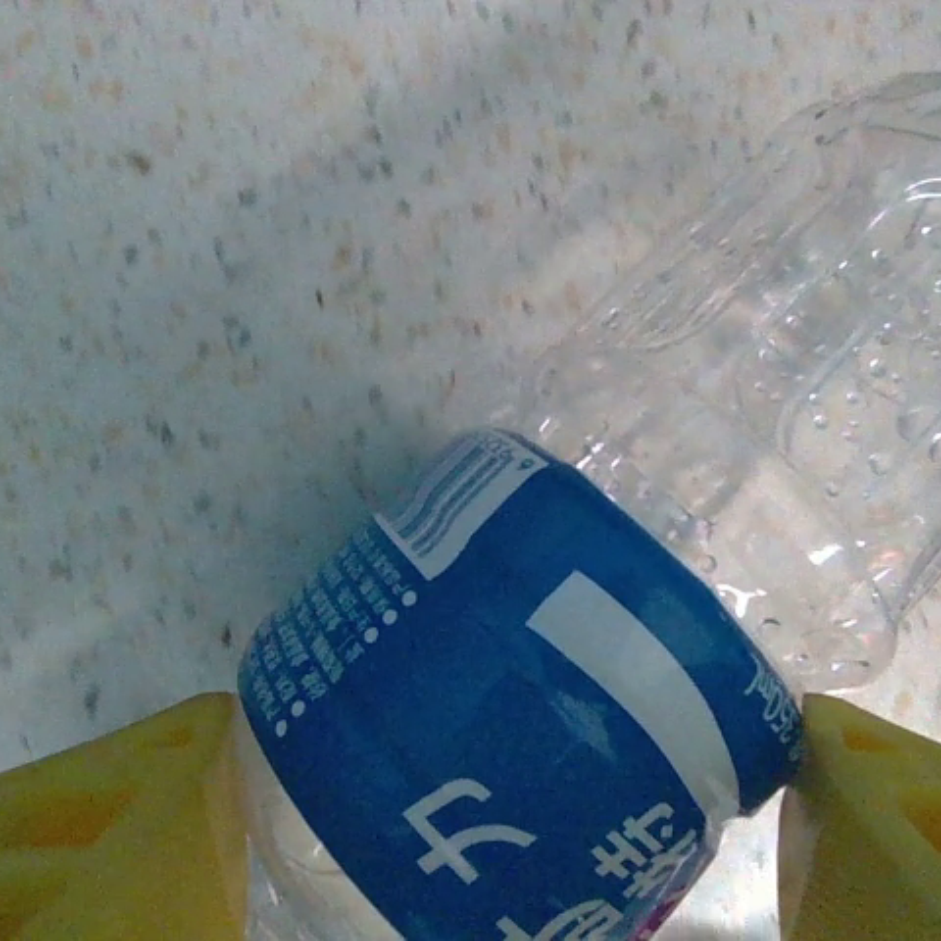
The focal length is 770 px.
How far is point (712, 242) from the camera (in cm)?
14.5
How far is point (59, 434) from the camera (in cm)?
12.6
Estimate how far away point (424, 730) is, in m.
0.07
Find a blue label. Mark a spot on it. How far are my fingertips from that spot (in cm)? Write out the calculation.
Where the fingertips would meet: at (512, 749), depth ~ 9.3 cm
Blue label: at (508, 710), depth ~ 7.3 cm
Forward = object depth - fingertip depth = 7.3 - 9.3 = -2.0 cm
Right of the fingertips ~ -0.1 cm
Down from the fingertips ~ -1.1 cm
Total distance = sqrt(forward**2 + right**2 + down**2) = sqrt((-2.0)**2 + (-0.1)**2 + (-1.1)**2) = 2.3 cm
